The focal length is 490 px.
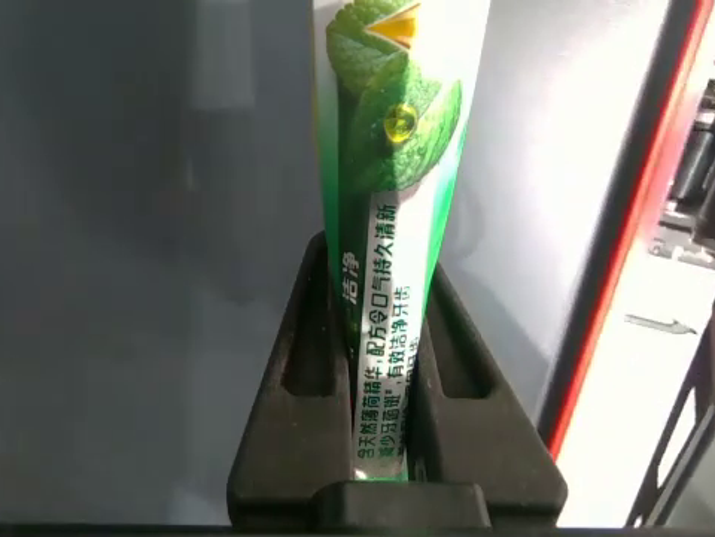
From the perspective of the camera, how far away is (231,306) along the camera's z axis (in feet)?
0.659

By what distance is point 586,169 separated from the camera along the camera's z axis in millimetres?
169

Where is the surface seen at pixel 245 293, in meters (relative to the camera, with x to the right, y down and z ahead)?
(-0.046, 0.010, 0.199)

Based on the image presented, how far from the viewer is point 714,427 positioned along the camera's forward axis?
33.7cm

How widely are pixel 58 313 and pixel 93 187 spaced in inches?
2.46

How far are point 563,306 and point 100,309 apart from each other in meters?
0.190

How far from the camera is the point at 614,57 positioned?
0.157m

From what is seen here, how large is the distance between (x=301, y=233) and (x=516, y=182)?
0.260 feet

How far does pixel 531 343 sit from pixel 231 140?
0.448ft

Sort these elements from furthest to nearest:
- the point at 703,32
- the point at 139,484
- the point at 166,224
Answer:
the point at 139,484
the point at 166,224
the point at 703,32

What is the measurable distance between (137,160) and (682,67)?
19.0 cm

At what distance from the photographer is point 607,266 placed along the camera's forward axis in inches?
7.18

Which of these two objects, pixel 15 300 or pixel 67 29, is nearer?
pixel 67 29

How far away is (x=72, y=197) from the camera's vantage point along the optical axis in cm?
18.8

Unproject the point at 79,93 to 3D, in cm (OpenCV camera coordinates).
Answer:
(-10.3, -6.5, 17.4)

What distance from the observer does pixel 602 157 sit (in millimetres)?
169

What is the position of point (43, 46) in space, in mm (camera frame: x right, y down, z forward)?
(-114, -81, 169)

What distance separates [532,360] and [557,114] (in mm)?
91

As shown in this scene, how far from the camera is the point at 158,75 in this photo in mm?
171

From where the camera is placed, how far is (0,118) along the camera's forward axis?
17.8 centimetres

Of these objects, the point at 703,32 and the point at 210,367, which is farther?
the point at 210,367

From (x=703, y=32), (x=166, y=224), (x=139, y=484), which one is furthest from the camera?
(x=139, y=484)
